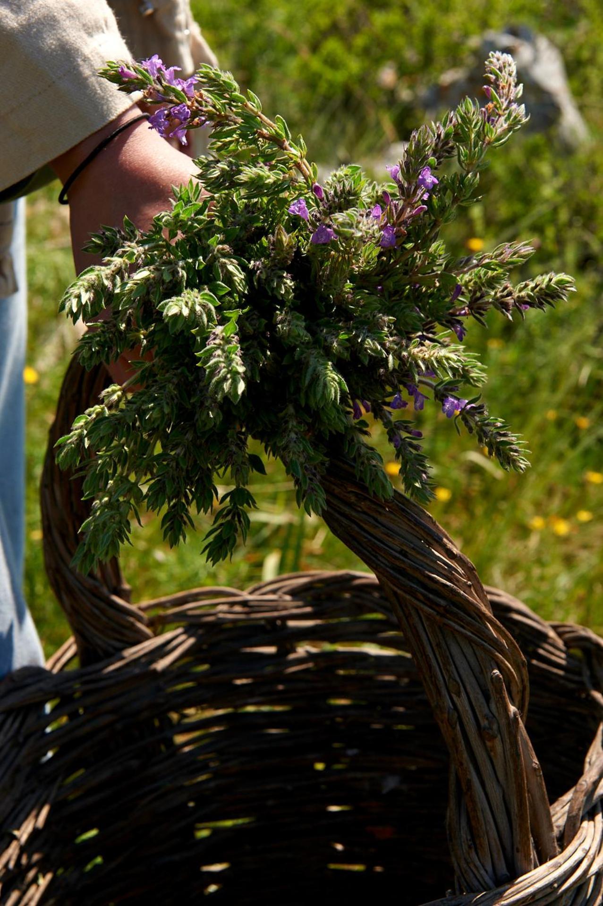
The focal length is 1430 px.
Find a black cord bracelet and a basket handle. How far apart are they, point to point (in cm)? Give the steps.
Black cord bracelet: at (93, 155), depth ~ 76.9 cm
Basket handle: at (455, 681), depth ~ 74.6 cm
Offset across the image ~ 34.0 cm
Depth offset = 76.9 - 74.6 = 2.3 cm
Total distance = sqrt(offset across the image**2 + depth offset**2) = sqrt(34.0**2 + 2.3**2) = 34.1 cm
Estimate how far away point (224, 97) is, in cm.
68.1
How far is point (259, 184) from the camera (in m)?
0.67
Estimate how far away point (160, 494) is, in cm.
67.5
